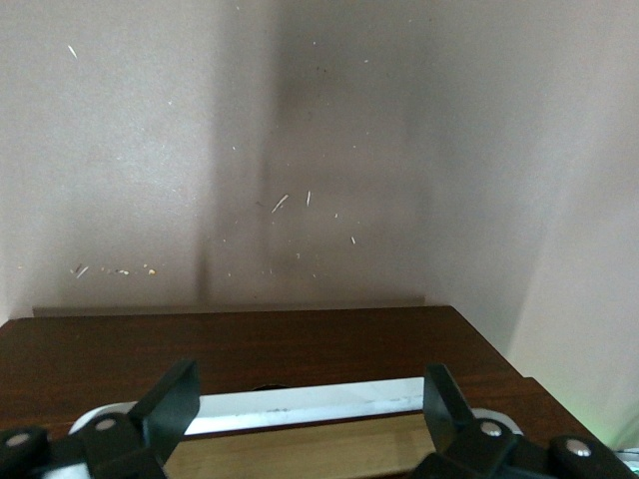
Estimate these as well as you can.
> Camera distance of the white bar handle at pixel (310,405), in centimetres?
17.1 cm from the camera.
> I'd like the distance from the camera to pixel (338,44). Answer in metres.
Roughly 0.252 m.
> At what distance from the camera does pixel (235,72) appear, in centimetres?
Close to 24.5 cm.
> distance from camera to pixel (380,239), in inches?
Depth: 12.2 in.
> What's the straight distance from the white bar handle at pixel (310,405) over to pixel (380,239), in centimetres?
Looks like 16.8 cm.
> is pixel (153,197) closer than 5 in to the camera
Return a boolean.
false
